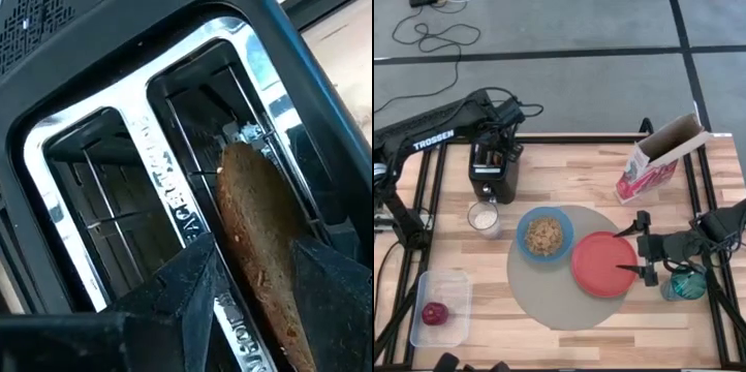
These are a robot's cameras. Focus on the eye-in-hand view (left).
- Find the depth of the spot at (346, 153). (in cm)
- Around 8.7 cm.
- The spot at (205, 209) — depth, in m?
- Its depth is about 0.107 m.
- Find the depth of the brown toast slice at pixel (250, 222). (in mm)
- About 106 mm.
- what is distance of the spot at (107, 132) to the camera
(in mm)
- Looks like 126 mm.
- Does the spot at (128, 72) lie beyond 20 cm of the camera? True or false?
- False
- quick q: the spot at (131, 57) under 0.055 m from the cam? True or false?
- False
